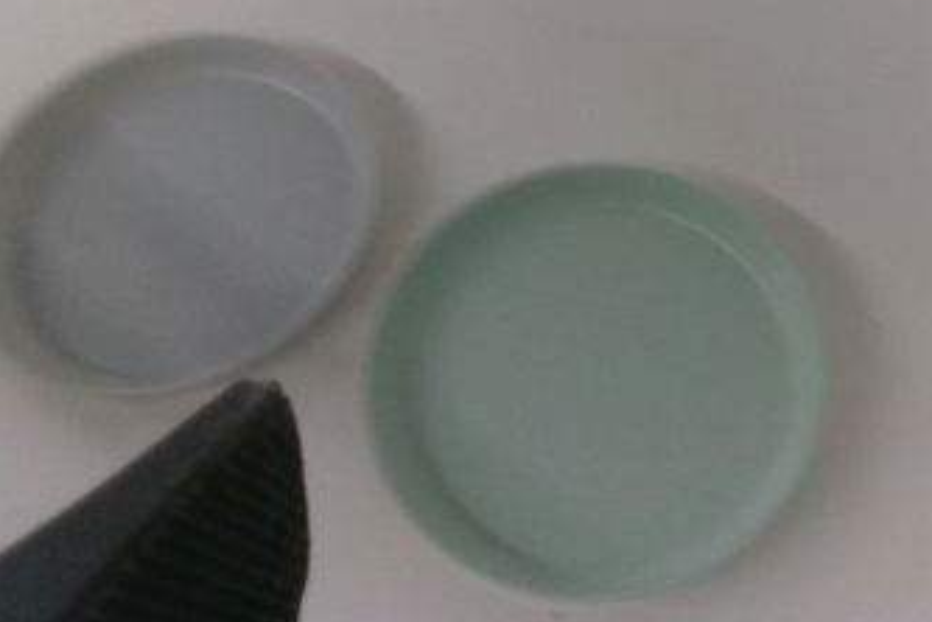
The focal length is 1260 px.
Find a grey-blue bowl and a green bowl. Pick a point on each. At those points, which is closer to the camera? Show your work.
Grey-blue bowl: pixel (183, 208), depth ≈ 58.1 cm
Green bowl: pixel (600, 374), depth ≈ 52.2 cm
Compare the depths: 52.2 < 58.1
Answer: green bowl
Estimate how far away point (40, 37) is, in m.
0.646
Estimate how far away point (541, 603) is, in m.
0.475
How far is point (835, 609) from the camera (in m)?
0.468
